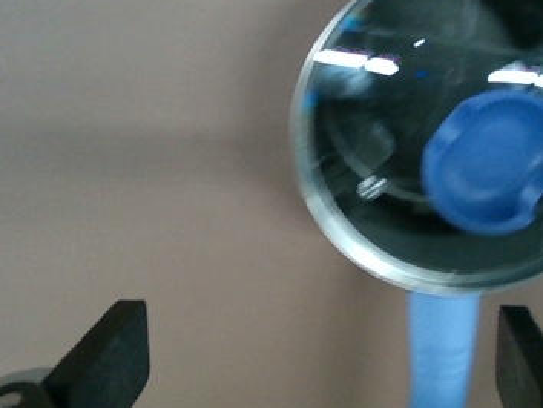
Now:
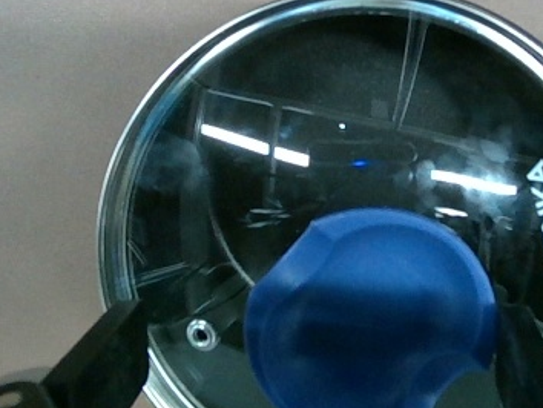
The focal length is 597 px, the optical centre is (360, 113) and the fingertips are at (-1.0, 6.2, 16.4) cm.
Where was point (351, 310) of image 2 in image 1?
[490, 150]
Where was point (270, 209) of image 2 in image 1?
[406, 103]
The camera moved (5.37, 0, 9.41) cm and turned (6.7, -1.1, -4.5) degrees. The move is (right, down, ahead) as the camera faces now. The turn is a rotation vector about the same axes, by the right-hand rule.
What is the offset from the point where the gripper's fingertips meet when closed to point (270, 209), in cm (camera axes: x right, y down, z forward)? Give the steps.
In image 1: (406, 103)
Lens distortion: small
Without the rotation = (406, 103) rotated by (-6.7, 1.1, 4.5) degrees = (416, 177)
Disparity in x = 416 − 270 = 146 px
Pixels from centre = 416 − 360 = 56 px
Depth = (focal length × move right − pixels from centre × move ahead) / disparity = (597 × 5.37 − 56 × 9.41) / 146 = (3205.89 − 526.96) / 146 = 2678.93 / 146 = 18.3 cm
Right of the camera = (x − centre x) × depth / focal length = (270 − 360) × 18.3 / 597 = -2.8 cm
Down from the camera = (y − centre y) × depth / focal length = (209 − 113) × 18.3 / 597 = 2.9 cm
From the fingertips = (right, down, depth) − fingertips = (-2.8, 2.9, 18.3) − (-1.0, 6.2, 16.4) = (-1.8, -3.3, 1.9) cm
If I closed now, would that point be between the fingertips? no
